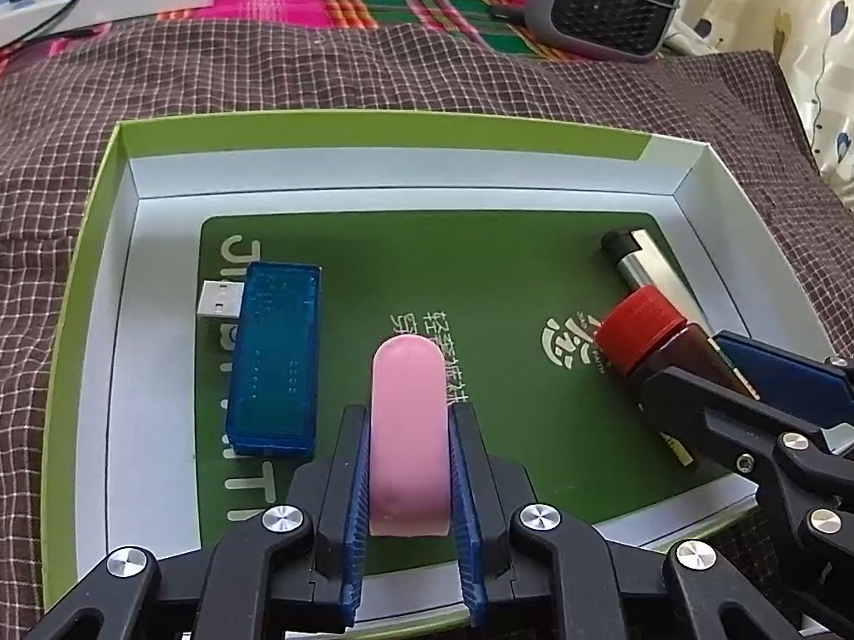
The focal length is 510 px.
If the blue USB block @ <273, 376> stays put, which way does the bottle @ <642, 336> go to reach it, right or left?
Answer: left
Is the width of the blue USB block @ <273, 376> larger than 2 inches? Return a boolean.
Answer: false
